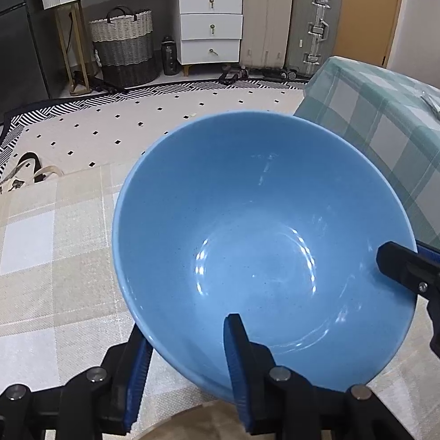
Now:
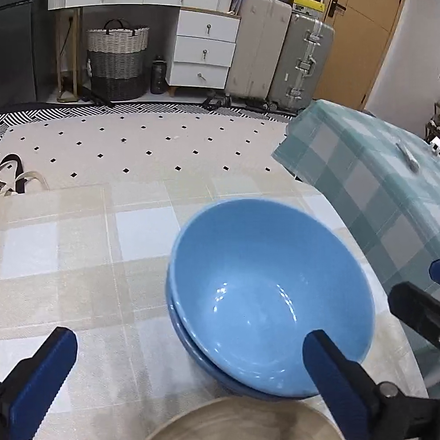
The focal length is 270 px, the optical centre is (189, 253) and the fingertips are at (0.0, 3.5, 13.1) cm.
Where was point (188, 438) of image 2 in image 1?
out of view
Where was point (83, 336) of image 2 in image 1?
[78, 328]
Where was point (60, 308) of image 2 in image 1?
[56, 300]
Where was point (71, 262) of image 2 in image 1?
[68, 250]
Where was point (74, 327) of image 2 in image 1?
[69, 319]
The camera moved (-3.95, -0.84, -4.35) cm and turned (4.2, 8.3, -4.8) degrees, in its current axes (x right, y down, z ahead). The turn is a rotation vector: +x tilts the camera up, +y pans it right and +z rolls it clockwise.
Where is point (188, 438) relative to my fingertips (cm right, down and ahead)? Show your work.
In image 1: out of view, so can't triangulate
Depth ≈ 19.9 cm
Right of the camera ≈ -0.1 cm
Down from the camera ≈ 16.5 cm
From the fingertips = (right, down, depth) − fingertips = (-0.1, 16.5, 19.9) − (0.0, 3.5, 13.1) = (-0.1, 13.0, 6.8) cm
Between the fingers? no
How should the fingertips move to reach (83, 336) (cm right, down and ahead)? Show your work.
In image 1: (78, 328)
Lens distortion: noticeable, but triangulation still works here
Corrected for the turn = (78, 328) rotated by (-4.2, -8.3, 4.8) degrees = (18, 344)
Parallax in x = 18 − 83 = -65 px
Pixels from centre = 18 − 189 = -171 px
Depth = (focal length × move right − pixels from centre × move ahead) / parallax = (270 × (-3.95) − (-171) × (-4.35)) / (-65) = (-1066.5 − 743.85) / (-65) = -1810.35 / (-65) = 27.9 cm
Right of the camera ≈ -11.9 cm
Down from the camera ≈ 9.4 cm
From the fingertips = (right, down, depth) − fingertips = (-11.9, 9.4, 27.9) − (0.0, 3.5, 13.1) = (-11.9, 5.9, 14.8) cm
Between the fingers? no
